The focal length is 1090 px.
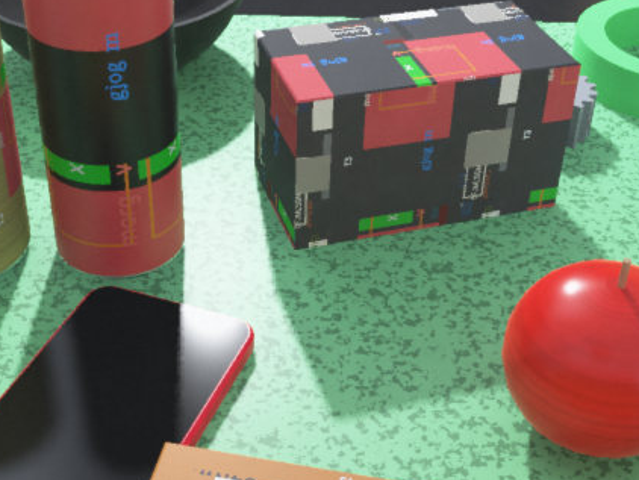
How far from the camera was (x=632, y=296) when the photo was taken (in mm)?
342

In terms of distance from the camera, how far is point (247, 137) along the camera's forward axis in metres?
0.53

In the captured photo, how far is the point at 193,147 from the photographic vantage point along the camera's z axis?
0.52m

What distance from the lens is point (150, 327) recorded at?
40.1cm

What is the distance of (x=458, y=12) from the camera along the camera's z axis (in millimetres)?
480

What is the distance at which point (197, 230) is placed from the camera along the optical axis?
0.47 meters

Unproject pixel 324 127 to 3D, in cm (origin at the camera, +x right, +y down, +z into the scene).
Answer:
(0.2, -4.3, 42.4)

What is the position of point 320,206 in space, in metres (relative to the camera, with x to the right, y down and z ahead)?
(0.000, -0.014, 0.446)

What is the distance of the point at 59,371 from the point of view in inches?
15.01

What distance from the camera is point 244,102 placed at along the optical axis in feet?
1.82

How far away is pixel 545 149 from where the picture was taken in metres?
0.47
